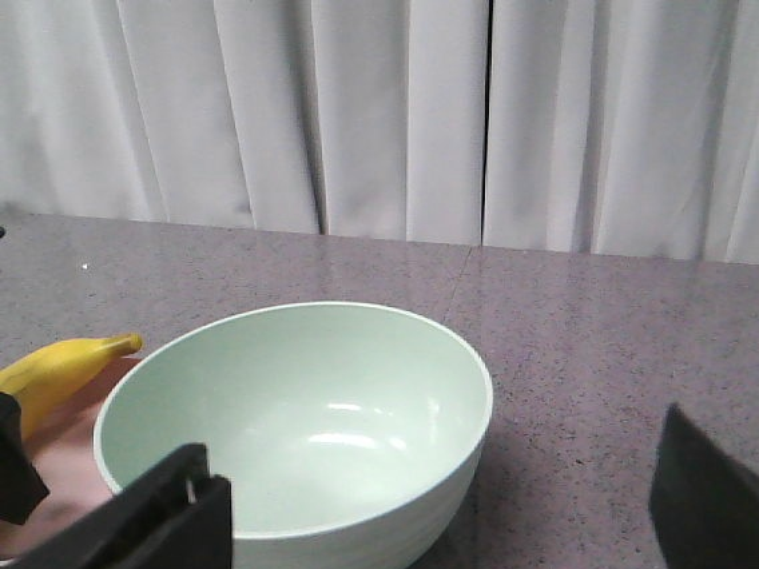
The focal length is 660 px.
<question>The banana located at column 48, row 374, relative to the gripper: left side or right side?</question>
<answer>It's left for the banana located at column 48, row 374.</answer>
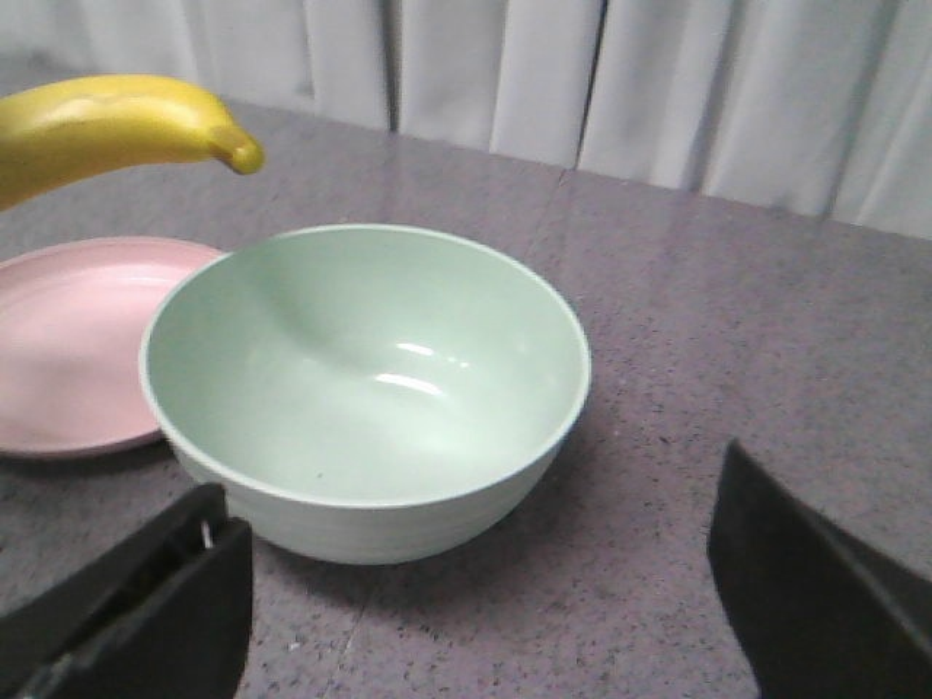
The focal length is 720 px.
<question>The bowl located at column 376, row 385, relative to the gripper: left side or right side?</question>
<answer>It's left for the bowl located at column 376, row 385.</answer>
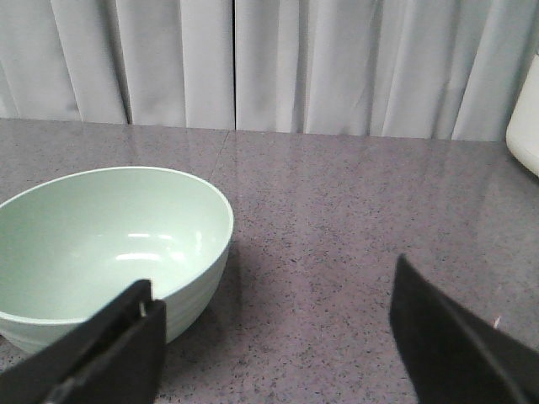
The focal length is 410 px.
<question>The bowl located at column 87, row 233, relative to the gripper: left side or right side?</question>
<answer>It's left for the bowl located at column 87, row 233.</answer>
